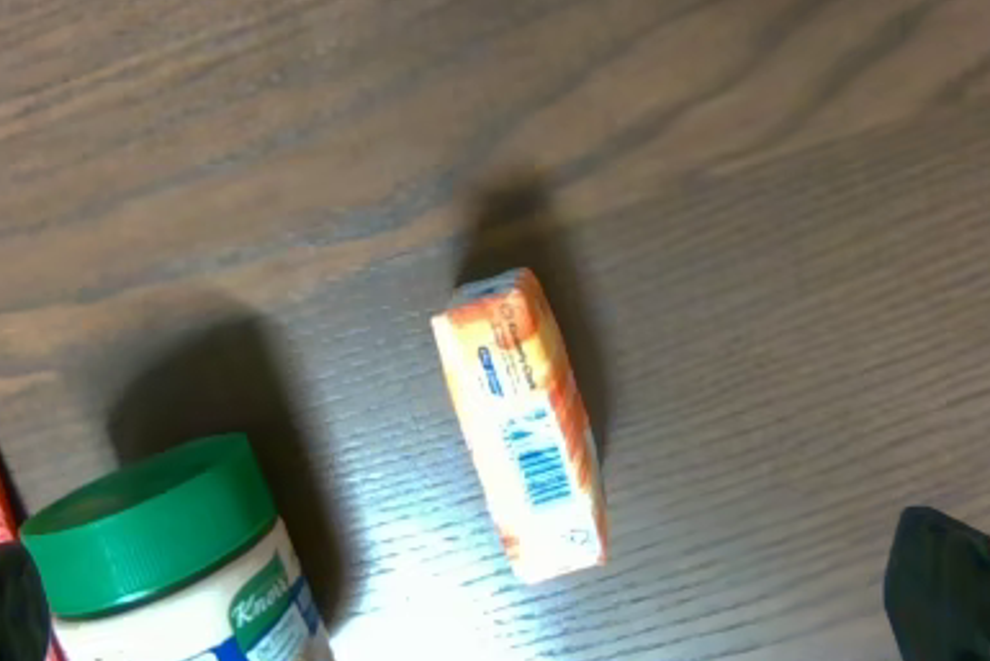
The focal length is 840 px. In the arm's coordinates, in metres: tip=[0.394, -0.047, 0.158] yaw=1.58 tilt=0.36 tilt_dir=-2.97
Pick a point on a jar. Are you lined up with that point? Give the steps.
Jar: at (186, 621)
Where the gripper would land: (474, 401)
Gap right in the picture ≈ -0.072 m
Gap up in the picture ≈ -0.056 m
Picture right, in the arm's axes = (cos(yaw), sin(yaw)) = (cos(1.58), sin(1.58)) = (-0.009, 1.000)
Picture up, in the arm's axes = (-sin(yaw), cos(yaw)) = (-1.000, -0.009)
Move = gap right * picture right + gap up * picture up = -0.072 * (-0.009, 1.000) + (-0.056) * (-1.000, -0.009) = (0.057, -0.071) m
Goal = tip + move = (0.394, -0.047) + (0.057, -0.071) = (0.451, -0.118) m
Distance to move = sqrt(0.057^2 + (-0.071)^2) = 0.091 m
Lined up (within 0.02 m)? 0.091 >= 0.02, so no
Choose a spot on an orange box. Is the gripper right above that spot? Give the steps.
Orange box: at (513, 387)
Where the gripper would land: (474, 401)
Gap right in the picture ≈ 0.009 m
Gap up in the picture ≈ 0.004 m
Picture right, in the arm's axes = (cos(yaw), sin(yaw)) = (cos(1.58), sin(1.58)) = (-0.009, 1.000)
Picture up, in the arm's axes = (-sin(yaw), cos(yaw)) = (-1.000, -0.009)
Move = gap right * picture right + gap up * picture up = 0.009 * (-0.009, 1.000) + 0.004 * (-1.000, -0.009) = (-0.004, 0.009) m
Goal = tip + move = (0.394, -0.047) + (-0.004, 0.009) = (0.390, -0.038) m
Distance to move = sqrt((-0.004)^2 + 0.009^2) = 0.010 m
Lined up (within 0.02 m)? 0.010 < 0.02, so yes
